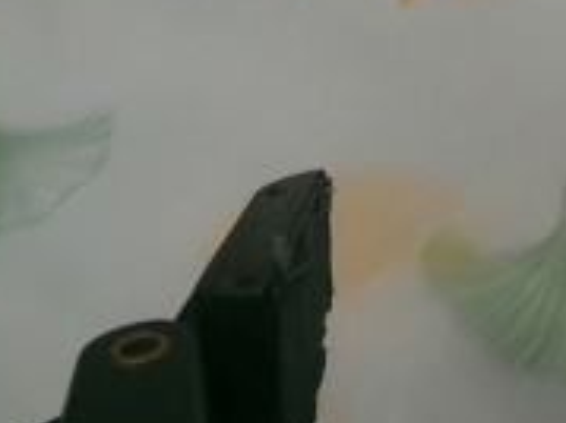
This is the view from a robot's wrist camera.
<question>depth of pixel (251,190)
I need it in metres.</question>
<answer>I'd estimate 0.160 m.</answer>
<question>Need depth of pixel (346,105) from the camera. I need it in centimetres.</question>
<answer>16.6 cm from the camera.</answer>
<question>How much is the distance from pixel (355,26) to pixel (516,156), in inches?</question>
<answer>I get 2.1 in.</answer>
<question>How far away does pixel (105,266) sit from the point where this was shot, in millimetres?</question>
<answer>Depth: 158 mm.</answer>
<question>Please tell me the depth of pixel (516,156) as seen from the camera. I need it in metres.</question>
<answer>0.154 m.</answer>
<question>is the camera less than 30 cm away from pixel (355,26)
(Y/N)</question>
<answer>Y.</answer>
